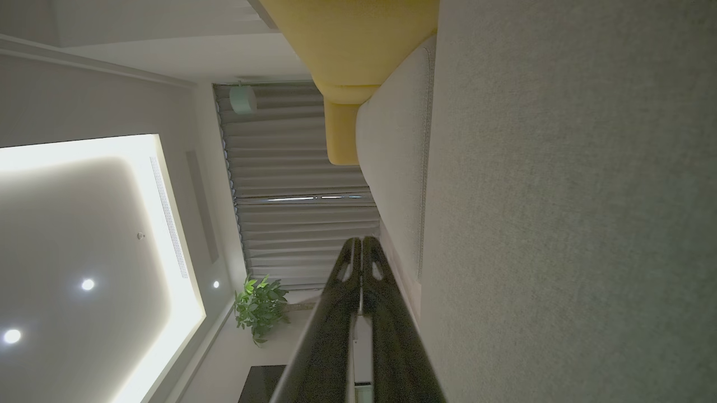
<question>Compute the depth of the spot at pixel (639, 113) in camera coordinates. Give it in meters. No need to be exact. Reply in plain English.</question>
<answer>Roughly 0.1m.</answer>
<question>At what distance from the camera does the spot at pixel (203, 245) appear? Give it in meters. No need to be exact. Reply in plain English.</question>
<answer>I'd say 3.6m.</answer>
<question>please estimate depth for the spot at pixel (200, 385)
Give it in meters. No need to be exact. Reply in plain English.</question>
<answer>I'd say 2.8m.</answer>
